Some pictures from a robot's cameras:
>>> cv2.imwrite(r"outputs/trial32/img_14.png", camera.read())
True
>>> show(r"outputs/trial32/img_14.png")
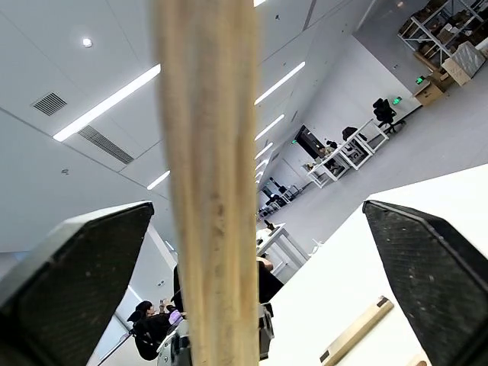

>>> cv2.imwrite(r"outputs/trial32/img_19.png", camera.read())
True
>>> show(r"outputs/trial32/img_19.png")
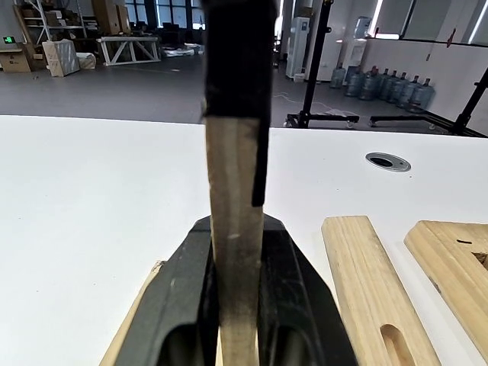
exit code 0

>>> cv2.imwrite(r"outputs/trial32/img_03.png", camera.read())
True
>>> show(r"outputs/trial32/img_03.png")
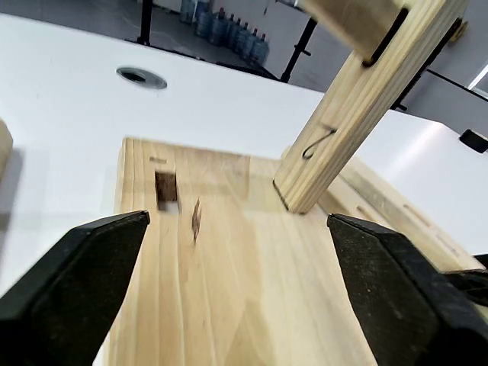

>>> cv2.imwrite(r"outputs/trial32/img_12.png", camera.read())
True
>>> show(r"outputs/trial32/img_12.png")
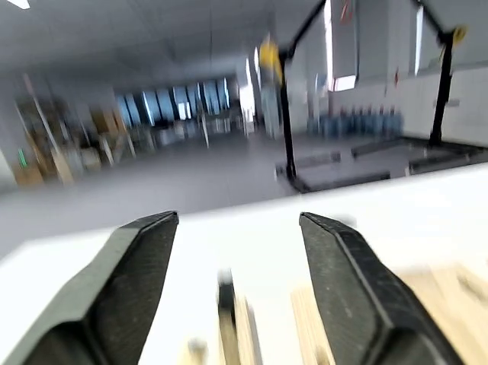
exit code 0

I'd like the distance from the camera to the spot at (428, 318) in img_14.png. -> 0.065 m.
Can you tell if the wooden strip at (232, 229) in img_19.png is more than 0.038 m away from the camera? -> Yes.
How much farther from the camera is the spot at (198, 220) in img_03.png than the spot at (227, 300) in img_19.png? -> 0.079 m.
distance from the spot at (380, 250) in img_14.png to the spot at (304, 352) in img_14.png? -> 0.422 m.
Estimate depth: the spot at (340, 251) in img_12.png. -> 0.067 m.
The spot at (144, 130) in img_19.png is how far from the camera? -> 0.391 m.
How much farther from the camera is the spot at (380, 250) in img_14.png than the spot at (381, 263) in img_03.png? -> 0.026 m.
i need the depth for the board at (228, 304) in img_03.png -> 0.116 m.
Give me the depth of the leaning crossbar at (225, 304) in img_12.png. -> 0.293 m.
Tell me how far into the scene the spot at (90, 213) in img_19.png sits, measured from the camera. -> 0.224 m.
